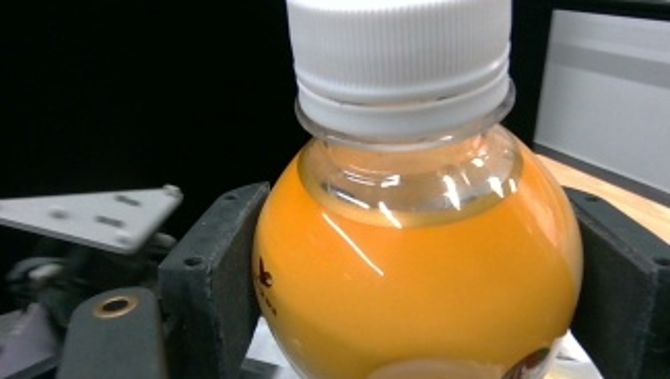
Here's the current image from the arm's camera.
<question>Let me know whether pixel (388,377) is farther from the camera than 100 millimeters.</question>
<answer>nope</answer>
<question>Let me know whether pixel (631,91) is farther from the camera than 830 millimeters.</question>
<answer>yep</answer>
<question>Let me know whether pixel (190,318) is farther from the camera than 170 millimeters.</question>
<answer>nope</answer>
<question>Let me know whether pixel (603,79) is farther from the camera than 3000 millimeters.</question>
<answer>nope</answer>
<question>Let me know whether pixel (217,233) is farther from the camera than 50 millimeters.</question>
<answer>yep</answer>
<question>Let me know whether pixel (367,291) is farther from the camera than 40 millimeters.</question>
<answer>yep</answer>
